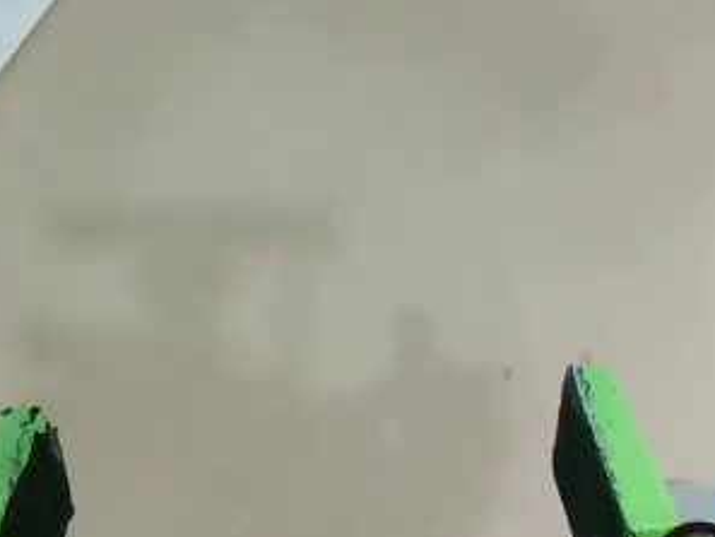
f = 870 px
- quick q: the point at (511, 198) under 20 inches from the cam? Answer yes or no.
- Yes
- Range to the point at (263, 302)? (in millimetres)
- 229 millimetres
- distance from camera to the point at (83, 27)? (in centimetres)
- 22.3 centimetres
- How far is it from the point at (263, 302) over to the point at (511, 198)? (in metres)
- 0.077 metres
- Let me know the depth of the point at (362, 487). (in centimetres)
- 23.2 centimetres
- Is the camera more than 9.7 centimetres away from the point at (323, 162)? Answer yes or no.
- Yes
